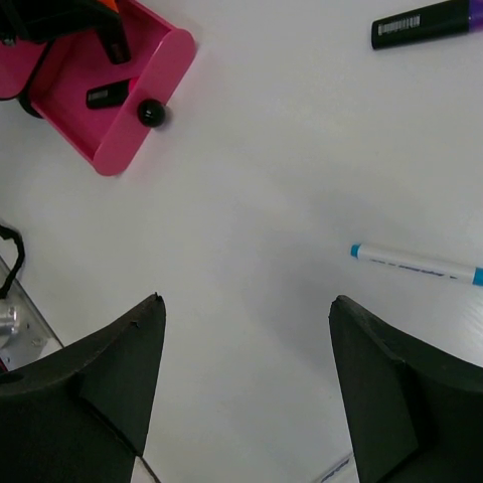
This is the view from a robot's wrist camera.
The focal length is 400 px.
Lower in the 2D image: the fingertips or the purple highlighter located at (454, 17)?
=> The fingertips are lower in the 2D image.
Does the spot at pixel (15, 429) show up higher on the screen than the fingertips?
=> No.
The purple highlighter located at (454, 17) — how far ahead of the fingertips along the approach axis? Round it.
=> Roughly 24 cm.
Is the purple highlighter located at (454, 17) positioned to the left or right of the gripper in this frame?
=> Hmm, right.
